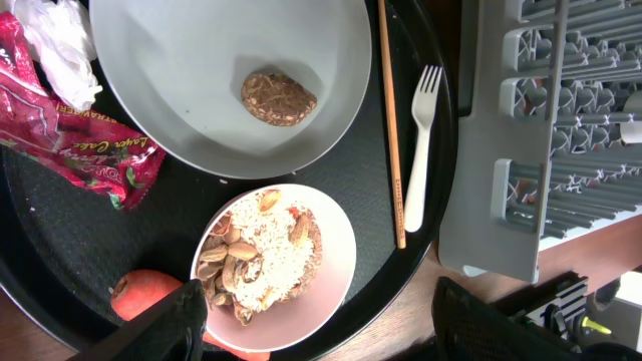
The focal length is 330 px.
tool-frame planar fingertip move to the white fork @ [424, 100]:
0.098m to the right; 0.003m up
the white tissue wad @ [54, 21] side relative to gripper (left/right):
Left
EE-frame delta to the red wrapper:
0.130m to the left; 0.003m up; 0.104m forward
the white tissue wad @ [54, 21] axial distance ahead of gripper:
0.110m
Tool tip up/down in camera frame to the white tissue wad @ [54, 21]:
Up
